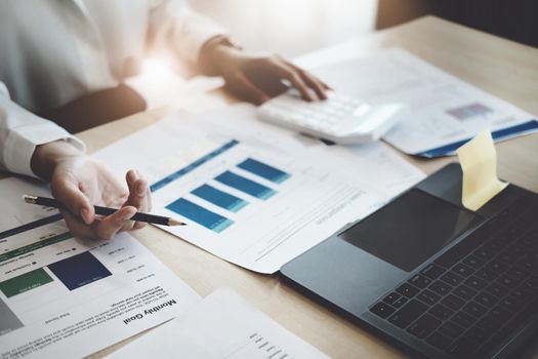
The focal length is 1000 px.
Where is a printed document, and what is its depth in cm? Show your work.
Position in the image: (253, 186)
Edges: (96, 155), (413, 183)
Apparent span = √((413 - 96)² + (183 - 155)²) = 318 px
True span ≈ 31.4 cm
Distance = focal length × true span / apparent span = 1000 × 31.4 / 318 = 98.7 cm
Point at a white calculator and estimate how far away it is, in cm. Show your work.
Position in the image: (331, 117)
Edges: (257, 110), (395, 122)
Apparent span = √((395 - 257)² + (122 - 110)²) = 139 px
True span ≈ 15.2 cm
Distance = focal length × true span / apparent span = 1000 × 15.2 / 139 = 109.4 cm
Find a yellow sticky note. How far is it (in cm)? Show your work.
Position in the image: (479, 171)
Edges: (477, 209), (481, 132)
Apparent span = √((481 - 477)² + (209 - 132)²) = 77 px
True span ≈ 7.3 cm
Distance = focal length × true span / apparent span = 1000 × 7.3 / 77 = 94.8 cm
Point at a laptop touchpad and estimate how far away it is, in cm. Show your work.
Position in the image: (410, 229)
Edges: (338, 236), (477, 214)
Apparent span = √((477 - 338)² + (236 - 214)²) = 141 px
True span ≈ 12.8 cm
Distance = focal length × true span / apparent span = 1000 × 12.8 / 141 = 90.8 cm
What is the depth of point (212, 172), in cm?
100.5
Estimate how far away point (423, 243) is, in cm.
89.3
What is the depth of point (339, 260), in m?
0.878
